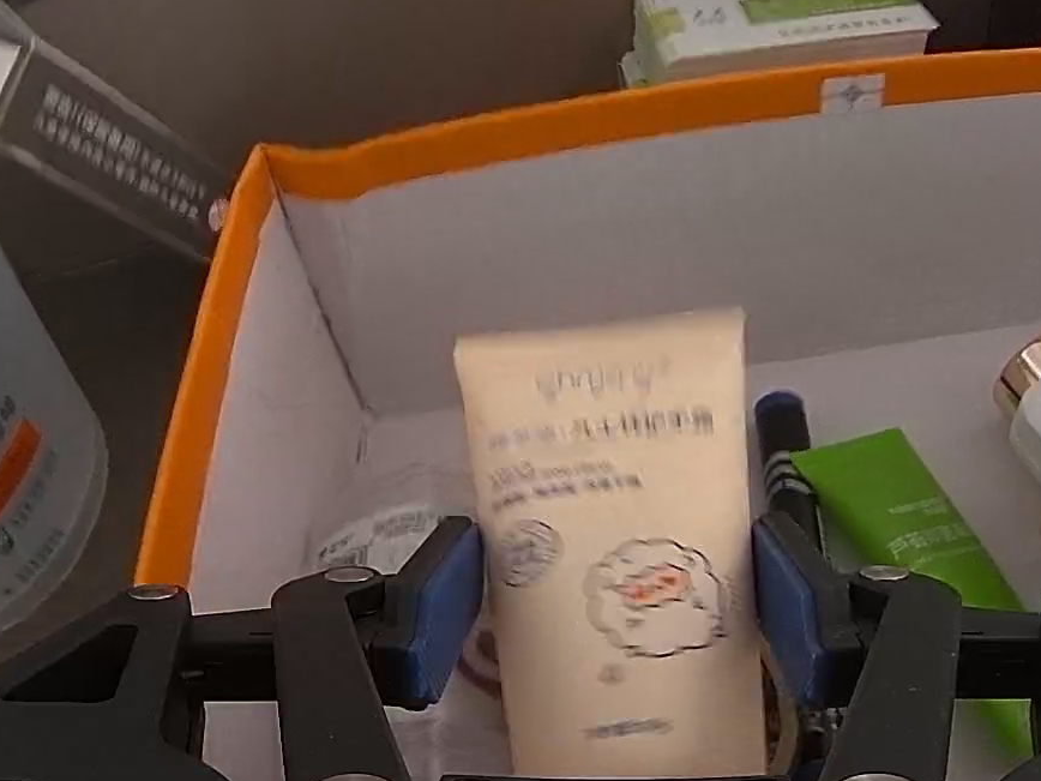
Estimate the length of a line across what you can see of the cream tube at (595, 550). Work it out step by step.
Real span ≈ 4.3 cm
Opposite edges: (489, 557), (750, 542)
Span in the image = √((750 − 489)² + (557 − 542)²) = 261 px
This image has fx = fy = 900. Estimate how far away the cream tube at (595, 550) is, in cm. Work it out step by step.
Depth = focal length × real span / span in the image = 900 × 4.3 / 261 = 14.8 cm
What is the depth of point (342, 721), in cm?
7.1
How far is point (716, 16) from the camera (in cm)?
28.8
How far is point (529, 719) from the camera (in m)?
0.14
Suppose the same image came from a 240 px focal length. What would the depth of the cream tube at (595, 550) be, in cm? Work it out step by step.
Depth = focal length × real span / span in the image = 240 × 4.3 / 261 = 4.0 cm
